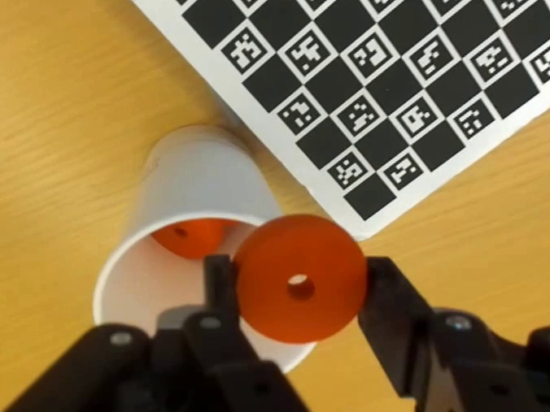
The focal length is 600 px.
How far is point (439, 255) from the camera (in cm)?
34.6
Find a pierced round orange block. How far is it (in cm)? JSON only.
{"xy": [299, 261], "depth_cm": 15.6}
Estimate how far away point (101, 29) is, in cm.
27.3
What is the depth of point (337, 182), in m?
0.29
